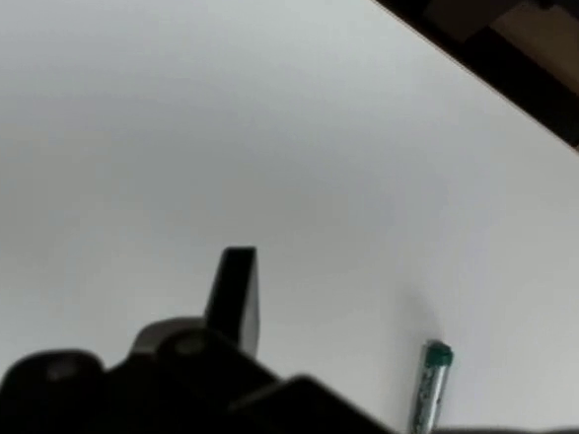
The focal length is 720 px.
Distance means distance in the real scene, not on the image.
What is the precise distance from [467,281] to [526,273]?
43mm

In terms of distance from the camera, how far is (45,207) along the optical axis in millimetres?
548

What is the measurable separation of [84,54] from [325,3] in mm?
180

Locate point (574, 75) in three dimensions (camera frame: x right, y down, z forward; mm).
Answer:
(499, -248, 1239)

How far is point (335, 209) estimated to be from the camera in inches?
20.86

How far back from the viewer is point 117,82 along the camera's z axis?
0.533 metres

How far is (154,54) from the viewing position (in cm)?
52.8

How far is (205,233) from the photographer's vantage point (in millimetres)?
540

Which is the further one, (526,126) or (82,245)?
(82,245)

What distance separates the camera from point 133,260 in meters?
0.547

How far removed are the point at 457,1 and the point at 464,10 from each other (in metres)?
0.018

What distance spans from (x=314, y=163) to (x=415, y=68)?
10.0 centimetres

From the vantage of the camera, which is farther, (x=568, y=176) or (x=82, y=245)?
(x=82, y=245)

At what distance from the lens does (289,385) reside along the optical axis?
0.098 meters

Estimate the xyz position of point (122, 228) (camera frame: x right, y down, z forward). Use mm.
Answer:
(-124, 8, 545)

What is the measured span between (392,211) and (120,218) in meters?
0.201

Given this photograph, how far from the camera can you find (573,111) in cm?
120.9

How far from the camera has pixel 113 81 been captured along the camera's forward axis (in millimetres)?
533

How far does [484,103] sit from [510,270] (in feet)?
0.407

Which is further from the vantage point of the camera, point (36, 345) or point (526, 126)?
point (36, 345)

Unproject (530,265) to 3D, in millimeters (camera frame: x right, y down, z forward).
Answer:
(176, 36, 524)
